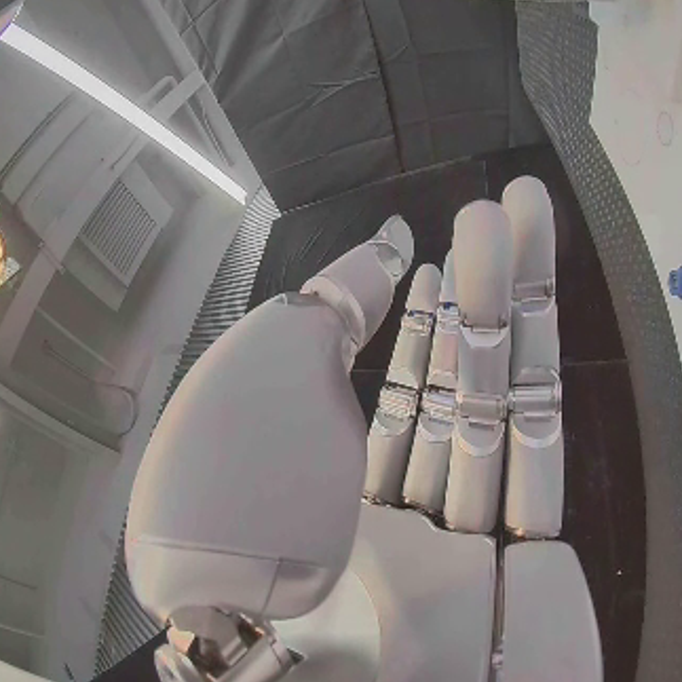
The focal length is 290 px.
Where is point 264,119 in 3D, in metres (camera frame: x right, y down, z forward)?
(-0.323, -0.750, 1.044)

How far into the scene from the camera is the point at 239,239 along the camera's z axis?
1.496 m

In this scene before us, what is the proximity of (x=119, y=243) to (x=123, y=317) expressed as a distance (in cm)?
39.0

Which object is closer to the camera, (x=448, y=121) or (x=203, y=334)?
(x=448, y=121)

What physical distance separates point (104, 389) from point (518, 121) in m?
2.312

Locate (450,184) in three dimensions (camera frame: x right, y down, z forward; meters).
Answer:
(0.428, -0.490, 1.001)

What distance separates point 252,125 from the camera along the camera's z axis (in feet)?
3.508

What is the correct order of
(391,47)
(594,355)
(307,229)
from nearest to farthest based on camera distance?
(594,355) < (391,47) < (307,229)

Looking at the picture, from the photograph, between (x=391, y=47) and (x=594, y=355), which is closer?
(x=594, y=355)

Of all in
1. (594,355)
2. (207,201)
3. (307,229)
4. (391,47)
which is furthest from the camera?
(207,201)

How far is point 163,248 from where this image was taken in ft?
5.795

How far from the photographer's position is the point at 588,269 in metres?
0.717

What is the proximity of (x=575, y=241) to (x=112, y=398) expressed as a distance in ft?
7.454

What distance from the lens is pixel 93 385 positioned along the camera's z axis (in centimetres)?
125.4

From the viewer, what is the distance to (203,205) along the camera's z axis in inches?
81.52

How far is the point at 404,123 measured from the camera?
0.999m

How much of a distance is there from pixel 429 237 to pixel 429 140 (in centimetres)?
38.9

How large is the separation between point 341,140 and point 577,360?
107.9cm

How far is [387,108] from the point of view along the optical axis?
0.965 metres

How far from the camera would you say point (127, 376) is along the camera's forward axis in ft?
4.714

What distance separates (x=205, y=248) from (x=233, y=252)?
668mm

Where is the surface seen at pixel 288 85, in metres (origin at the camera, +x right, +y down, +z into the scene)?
(-0.209, -0.803, 0.940)

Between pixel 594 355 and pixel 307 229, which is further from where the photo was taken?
pixel 307 229
